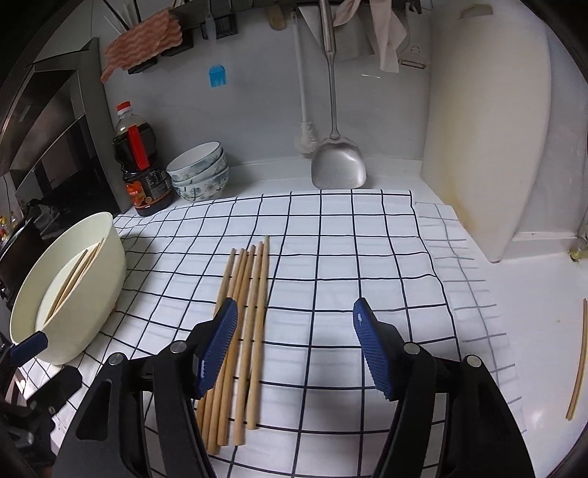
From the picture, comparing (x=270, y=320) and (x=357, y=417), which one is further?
(x=270, y=320)

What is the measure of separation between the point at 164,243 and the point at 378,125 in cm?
45.0

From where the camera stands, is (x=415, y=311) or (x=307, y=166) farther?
(x=307, y=166)

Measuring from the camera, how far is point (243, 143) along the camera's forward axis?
1.395ft

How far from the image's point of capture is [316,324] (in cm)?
20.6

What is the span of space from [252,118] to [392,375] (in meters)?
0.461

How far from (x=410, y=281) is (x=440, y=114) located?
1.051 feet

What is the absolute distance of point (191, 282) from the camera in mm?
261

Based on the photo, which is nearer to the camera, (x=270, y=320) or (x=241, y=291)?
(x=270, y=320)

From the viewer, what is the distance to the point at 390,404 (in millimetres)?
137

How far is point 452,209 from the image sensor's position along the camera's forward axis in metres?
0.297

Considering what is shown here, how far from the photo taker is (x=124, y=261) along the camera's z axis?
0.270 metres

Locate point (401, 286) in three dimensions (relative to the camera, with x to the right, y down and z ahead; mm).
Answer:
(113, 38, 220)

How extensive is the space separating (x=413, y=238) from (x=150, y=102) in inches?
23.13

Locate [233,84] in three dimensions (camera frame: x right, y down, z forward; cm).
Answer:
(-11.9, -32.2, 33.8)

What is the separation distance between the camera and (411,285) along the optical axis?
8.58 inches

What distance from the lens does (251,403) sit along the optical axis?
150mm

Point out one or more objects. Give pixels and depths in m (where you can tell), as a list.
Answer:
- metal spatula (338, 161): 0.347 m
- bowl (110, 265): 0.222 m
- white cutting board (484, 146)
